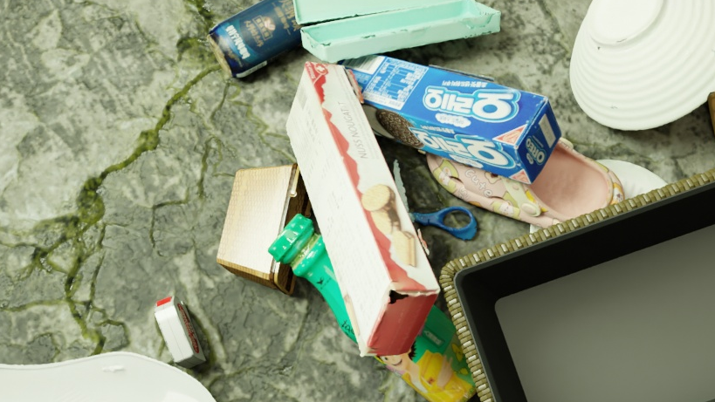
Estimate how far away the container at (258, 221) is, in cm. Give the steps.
Opposite edges: (294, 163), (268, 287)
Physical span ~ 11.6 cm
Span in pixels = sqrt((294 - 268)**2 + (287 - 163)**2) = 127 px
Focal length ~ 800 px
Depth = focal length * physical span / span in pixels = 800 * 11.6 / 127 = 73.1 cm
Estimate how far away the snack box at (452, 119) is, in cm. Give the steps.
Opposite edges: (343, 66), (560, 132)
Physical span ~ 20.3 cm
Span in pixels = sqrt((560 - 343)**2 + (132 - 66)**2) = 227 px
Depth = focal length * physical span / span in pixels = 800 * 20.3 / 227 = 71.5 cm
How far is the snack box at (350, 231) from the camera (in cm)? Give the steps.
Opposite edges: (309, 62), (408, 352)
Physical span ~ 24.7 cm
Span in pixels = sqrt((408 - 309)**2 + (352 - 62)**2) = 306 px
Depth = focal length * physical span / span in pixels = 800 * 24.7 / 306 = 64.6 cm
